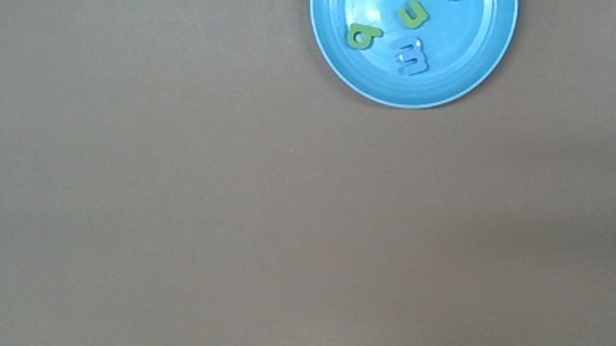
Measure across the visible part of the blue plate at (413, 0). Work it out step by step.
Real size: about 19.9 cm
Edge pixels: (310, 1), (516, 1)
Size in pixels = 516 - 310 = 206 px
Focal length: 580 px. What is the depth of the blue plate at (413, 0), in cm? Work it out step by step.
Depth = focal length * real size / size in pixels = 580 * 19.9 / 206 = 56.0 cm
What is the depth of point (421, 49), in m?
0.581
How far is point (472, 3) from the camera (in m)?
0.570
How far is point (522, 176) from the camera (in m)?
0.605
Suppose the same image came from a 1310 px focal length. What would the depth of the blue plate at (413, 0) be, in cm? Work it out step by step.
Depth = focal length * real size / size in pixels = 1310 * 19.9 / 206 = 126.5 cm
